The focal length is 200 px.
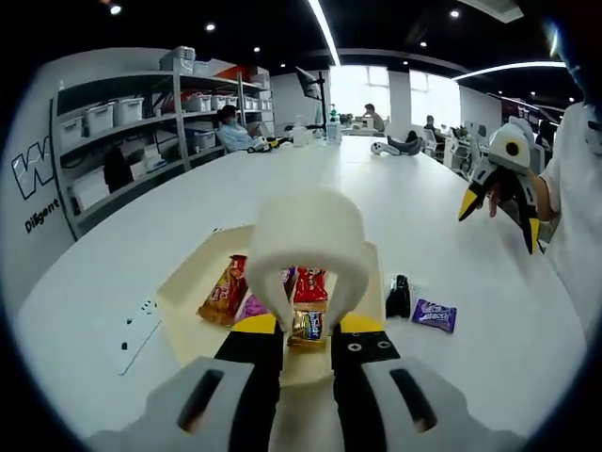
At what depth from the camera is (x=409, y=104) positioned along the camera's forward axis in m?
4.251

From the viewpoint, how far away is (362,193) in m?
0.400

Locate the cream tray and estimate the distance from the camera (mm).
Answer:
(183, 287), 167 mm

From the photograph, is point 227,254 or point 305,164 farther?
point 305,164

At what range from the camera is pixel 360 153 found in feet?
2.652

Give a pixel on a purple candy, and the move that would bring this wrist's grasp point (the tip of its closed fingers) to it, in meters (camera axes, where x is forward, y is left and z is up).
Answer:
(435, 314), offset (0.009, -0.115, -0.027)

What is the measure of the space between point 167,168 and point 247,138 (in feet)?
3.084

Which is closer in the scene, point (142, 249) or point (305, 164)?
point (142, 249)

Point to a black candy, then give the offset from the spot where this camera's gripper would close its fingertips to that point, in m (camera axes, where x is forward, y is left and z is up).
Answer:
(399, 297), offset (0.031, -0.086, -0.013)

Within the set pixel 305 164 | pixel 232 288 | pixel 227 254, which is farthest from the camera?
pixel 305 164

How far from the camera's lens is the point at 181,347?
0.330 ft

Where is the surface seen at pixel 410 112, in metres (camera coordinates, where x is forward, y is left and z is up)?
(4.342, -2.947, 3.182)

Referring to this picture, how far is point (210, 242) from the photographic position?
218 mm

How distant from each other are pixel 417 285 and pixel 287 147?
1.099m

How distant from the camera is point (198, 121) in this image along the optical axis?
8.505 ft

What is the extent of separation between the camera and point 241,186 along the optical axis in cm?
50.1

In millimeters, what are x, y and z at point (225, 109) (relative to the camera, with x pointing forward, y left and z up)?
(1753, 866, 1254)

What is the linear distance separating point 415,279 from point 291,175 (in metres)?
0.445

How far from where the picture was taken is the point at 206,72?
1869mm

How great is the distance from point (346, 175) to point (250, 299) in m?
0.446
